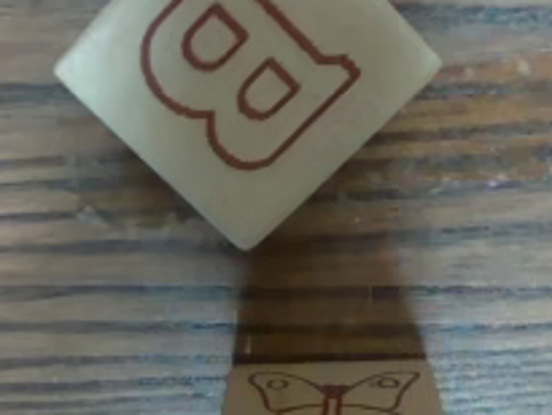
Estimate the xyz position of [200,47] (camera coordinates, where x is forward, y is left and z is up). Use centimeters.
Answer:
(9.2, 0.8, 1.7)

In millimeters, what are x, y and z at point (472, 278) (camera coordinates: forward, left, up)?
(130, -30, -11)

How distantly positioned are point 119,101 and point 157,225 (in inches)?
1.52

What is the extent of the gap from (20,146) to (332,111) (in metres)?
0.06

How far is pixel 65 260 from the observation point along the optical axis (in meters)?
0.13

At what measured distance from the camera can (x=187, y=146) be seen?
0.10 metres

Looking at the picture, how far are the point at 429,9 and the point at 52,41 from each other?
0.05 metres

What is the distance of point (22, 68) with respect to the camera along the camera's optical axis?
0.408 ft

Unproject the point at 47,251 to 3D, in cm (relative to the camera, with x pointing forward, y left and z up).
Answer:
(13.2, 3.4, -0.7)

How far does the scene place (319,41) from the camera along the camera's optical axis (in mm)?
91

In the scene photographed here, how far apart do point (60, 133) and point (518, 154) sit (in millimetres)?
66

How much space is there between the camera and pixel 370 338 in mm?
133

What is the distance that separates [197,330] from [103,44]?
0.06m

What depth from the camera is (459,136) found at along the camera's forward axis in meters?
0.12

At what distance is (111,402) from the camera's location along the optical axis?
0.452 feet

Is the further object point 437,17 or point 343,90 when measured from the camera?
point 437,17

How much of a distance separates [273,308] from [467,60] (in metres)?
0.05

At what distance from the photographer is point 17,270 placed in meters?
0.13

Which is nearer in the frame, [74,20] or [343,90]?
[343,90]

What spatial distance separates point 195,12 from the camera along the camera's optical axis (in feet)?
0.30
